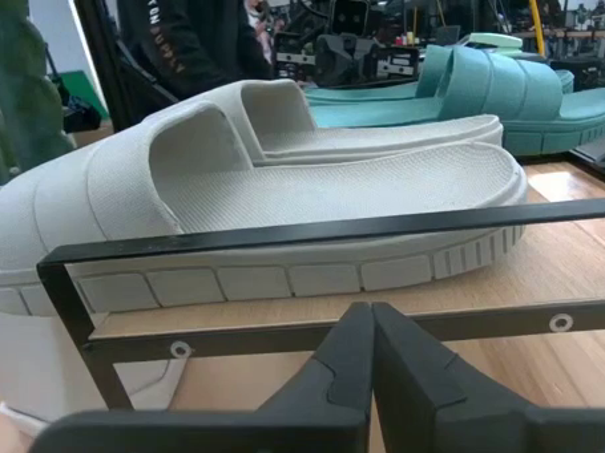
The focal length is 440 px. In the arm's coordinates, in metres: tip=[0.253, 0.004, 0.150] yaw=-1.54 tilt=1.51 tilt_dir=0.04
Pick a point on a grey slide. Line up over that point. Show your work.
Grey slide: pixel (245, 186)
Where the gripper would land: below the image
Gap right in the image ≈ -0.051 m
Gap up in the image ≈ 0.103 m
Image right, in the arm's axes = (cos(yaw), sin(yaw)) = (cos(-1.54), sin(-1.54)) = (0.031, -1.000)
Image up, in the arm's axes = (-sin(yaw), cos(yaw)) = (1.000, 0.031)
Move = gap right · image right + gap up · image up = -0.051 · (0.031, -1.000) + 0.103 · (1.000, 0.031) = (0.101, 0.054) m
New position = tip + move = (0.253, 0.004) + (0.101, 0.054) = (0.354, 0.058) m
Length of the move = √(0.101² + 0.054²) = 0.115 m
Lined up to begin with (within 0.02 m)? 0.115 ≥ 0.02, so no
